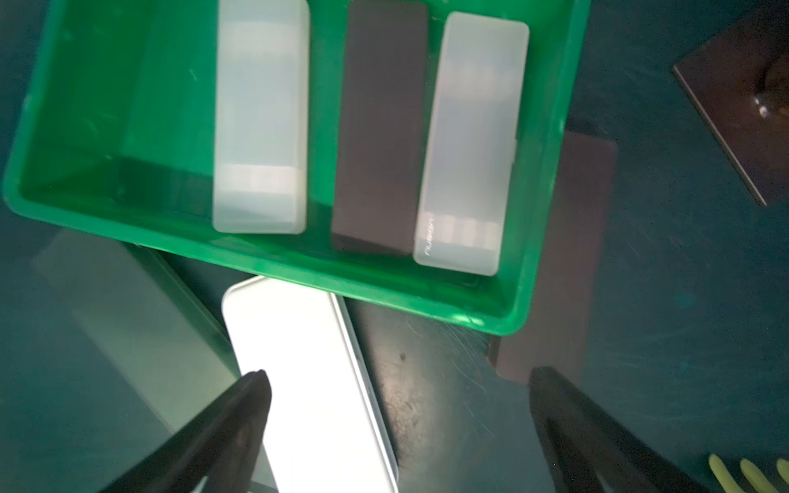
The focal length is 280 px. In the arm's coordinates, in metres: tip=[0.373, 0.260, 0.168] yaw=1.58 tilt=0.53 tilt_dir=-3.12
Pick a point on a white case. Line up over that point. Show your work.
White case: at (469, 158)
Spot straight below the gripper: (396, 308)
Error right in the picture: about 0.057 m
Error up in the picture: about 0.116 m
Picture right, in the arm's axes = (cos(yaw), sin(yaw)) = (cos(1.58), sin(1.58)) = (-0.009, 1.000)
Picture up, in the arm's axes = (-sin(yaw), cos(yaw)) = (-1.000, -0.009)
Move = error right * picture right + error up * picture up = 0.057 * (-0.009, 1.000) + 0.116 * (-1.000, -0.009) = (-0.117, 0.056) m
New position = tip + move = (0.373, 0.260) + (-0.117, 0.056) = (0.256, 0.316) m
Length of the move = sqrt((-0.117)^2 + 0.056^2) = 0.130 m
Already lined up (within 0.02 m)? 0.130 >= 0.02, so no
